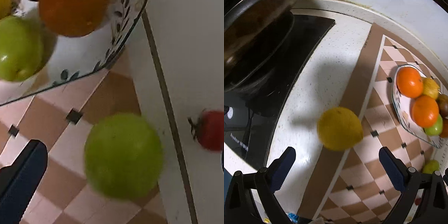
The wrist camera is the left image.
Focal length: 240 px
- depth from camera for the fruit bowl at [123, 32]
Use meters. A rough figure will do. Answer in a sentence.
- The camera sees the fruit bowl at [123, 32] at a depth of 0.17 m.
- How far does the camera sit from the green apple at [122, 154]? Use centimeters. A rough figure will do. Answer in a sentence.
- From where the picture was taken, the green apple at [122, 154] is about 14 cm away.
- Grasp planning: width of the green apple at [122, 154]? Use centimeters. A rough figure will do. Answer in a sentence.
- A grasp on the green apple at [122, 154] requires a jaw opening of about 5 cm.
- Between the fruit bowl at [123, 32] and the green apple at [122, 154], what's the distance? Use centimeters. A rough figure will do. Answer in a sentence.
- The estimated distance from the green apple at [122, 154] to the fruit bowl at [123, 32] is 9 cm.
